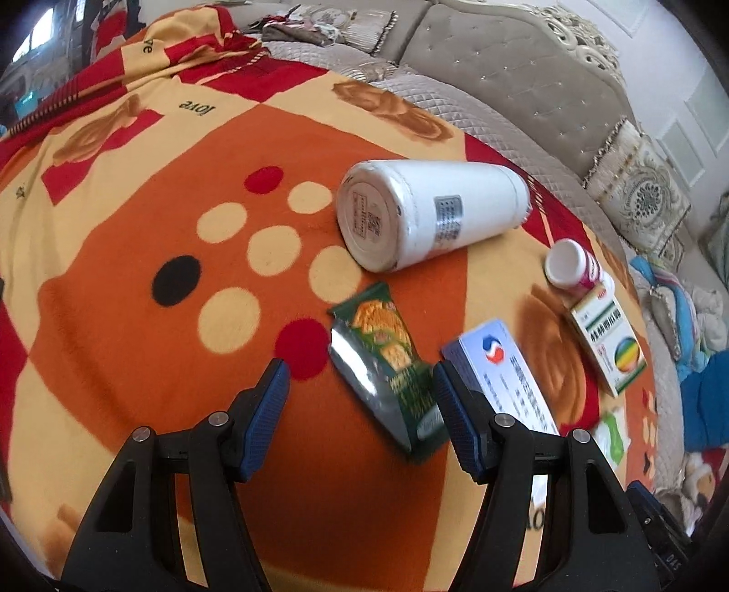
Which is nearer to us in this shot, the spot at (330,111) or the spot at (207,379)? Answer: The spot at (207,379).
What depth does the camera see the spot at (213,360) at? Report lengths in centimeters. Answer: Around 12 centimeters.
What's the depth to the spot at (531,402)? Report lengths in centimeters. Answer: Around 14 centimeters.
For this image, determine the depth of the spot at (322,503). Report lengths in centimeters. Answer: Around 10 centimeters.
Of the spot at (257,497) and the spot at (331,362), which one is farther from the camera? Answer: The spot at (331,362).
